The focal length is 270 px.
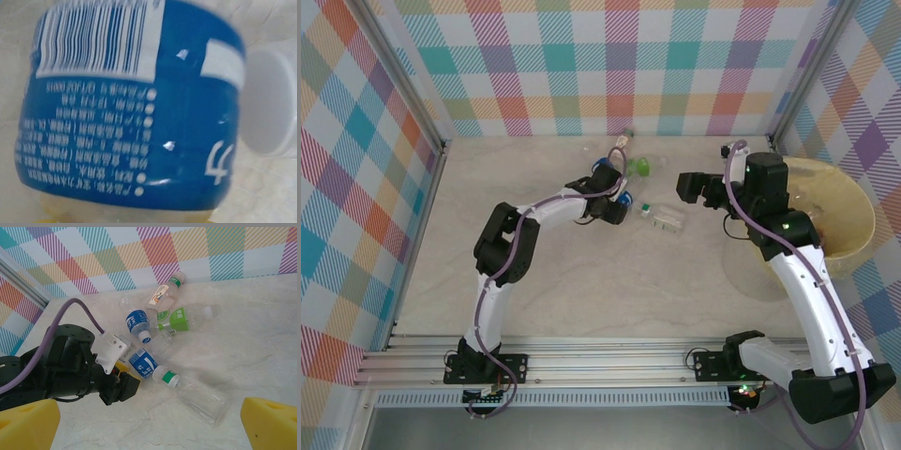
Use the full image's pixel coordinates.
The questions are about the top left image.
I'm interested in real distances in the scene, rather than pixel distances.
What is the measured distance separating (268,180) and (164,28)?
95 millimetres

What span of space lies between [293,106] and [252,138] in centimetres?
1.8

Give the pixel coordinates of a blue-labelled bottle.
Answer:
(130,102)

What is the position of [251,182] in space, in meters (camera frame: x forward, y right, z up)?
(0.122, 0.045, -0.031)

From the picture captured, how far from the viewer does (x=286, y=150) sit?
0.289 feet

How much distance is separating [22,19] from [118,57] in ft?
0.279

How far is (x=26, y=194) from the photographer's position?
107 mm

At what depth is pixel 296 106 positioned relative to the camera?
0.081 metres

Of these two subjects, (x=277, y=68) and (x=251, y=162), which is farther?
(x=251, y=162)

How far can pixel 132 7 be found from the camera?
0.059 m

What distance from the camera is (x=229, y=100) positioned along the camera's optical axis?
0.065 meters

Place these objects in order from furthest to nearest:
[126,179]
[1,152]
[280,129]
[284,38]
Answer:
[284,38], [1,152], [280,129], [126,179]

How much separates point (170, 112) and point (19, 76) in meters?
0.086

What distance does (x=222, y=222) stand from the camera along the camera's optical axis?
11.8 centimetres

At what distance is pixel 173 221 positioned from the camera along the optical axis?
62mm

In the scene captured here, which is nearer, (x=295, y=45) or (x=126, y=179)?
(x=126, y=179)

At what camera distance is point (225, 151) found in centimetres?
6.4

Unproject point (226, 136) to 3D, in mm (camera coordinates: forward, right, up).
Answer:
(64, 18, -6)
